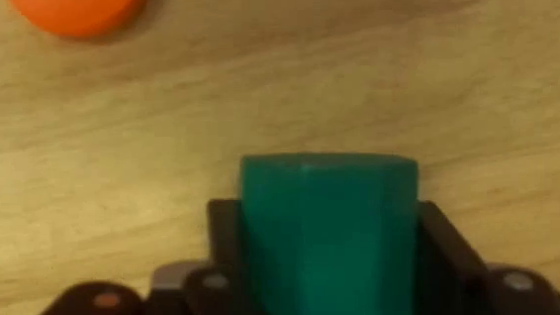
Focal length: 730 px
Identify whichever of the spot at 89,183 and the spot at 281,265 lies farther from the camera.
the spot at 89,183
How much distance lies between the spot at 516,56 and the spot at 9,33, point to point in cm?
approximately 12.5 centimetres
Let me check the distance from the spot at 479,103 to the spot at 281,265. Measure in cm.
approximately 7.0 centimetres
Find the distance between the spot at 516,56 and the camera. Measure in cm.
approximately 18.6 centimetres
How far does the camera sit from the spot at 59,138 in cm?
approximately 17.8 centimetres
